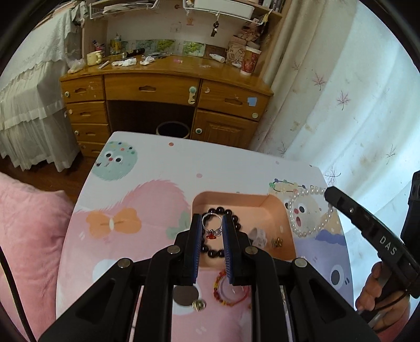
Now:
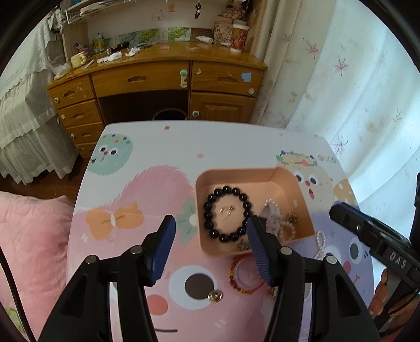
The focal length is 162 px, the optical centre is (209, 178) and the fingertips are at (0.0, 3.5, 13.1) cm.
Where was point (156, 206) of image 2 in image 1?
[154, 216]
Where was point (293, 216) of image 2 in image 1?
[278, 240]
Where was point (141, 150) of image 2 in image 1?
[145, 162]
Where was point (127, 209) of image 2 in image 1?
[126, 215]
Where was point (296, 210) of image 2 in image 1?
[282, 235]
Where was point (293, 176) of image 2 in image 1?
[283, 204]
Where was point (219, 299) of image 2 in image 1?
[202, 308]
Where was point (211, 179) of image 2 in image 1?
[207, 199]
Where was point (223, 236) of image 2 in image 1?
[212, 251]
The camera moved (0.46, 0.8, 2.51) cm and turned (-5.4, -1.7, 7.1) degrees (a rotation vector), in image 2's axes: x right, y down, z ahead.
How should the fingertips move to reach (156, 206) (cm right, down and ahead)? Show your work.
Same point in image 1: (154, 216)
Lens distortion: small
With the camera's turn undone = (154, 216) rotated by (5.4, 1.7, -7.1) degrees = (164, 206)
Shift in x = 164 - 156 = 8 px, too small to triangulate
Depth by eye ≈ 25.2 cm
Right of the camera ≈ -8.6 cm
Down from the camera ≈ 4.5 cm
Offset = (right, down, depth) - fingertips = (-8.6, 4.5, 25.2) - (0.0, 3.5, 13.1) = (-8.6, 1.0, 12.1) cm
Between the fingers? no
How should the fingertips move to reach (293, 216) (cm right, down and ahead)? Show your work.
Same point in image 1: (278, 240)
Lens distortion: too large to triangulate
Depth by eye ≈ 24.9 cm
Right of the camera ≈ 14.7 cm
Down from the camera ≈ 6.6 cm
Offset = (right, down, depth) - fingertips = (14.7, 6.6, 24.9) - (0.0, 3.5, 13.1) = (14.7, 3.1, 11.8) cm
Between the fingers? no
